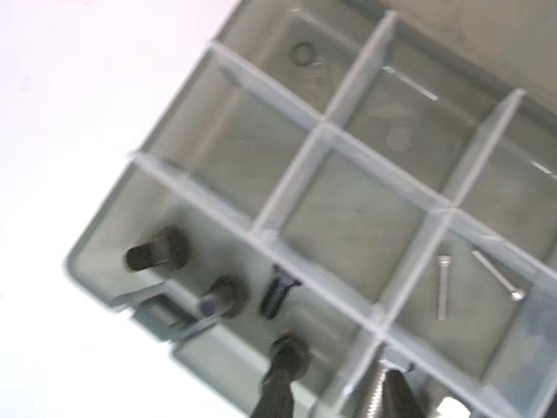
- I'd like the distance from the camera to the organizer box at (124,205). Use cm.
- 21.1 cm, roughly.
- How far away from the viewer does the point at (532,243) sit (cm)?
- Roughly 19.7 cm.
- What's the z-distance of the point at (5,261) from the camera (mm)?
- It's 265 mm away.
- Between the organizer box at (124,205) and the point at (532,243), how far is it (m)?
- roughly 0.231 m
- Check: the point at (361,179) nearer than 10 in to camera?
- Yes
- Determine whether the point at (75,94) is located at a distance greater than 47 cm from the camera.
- No
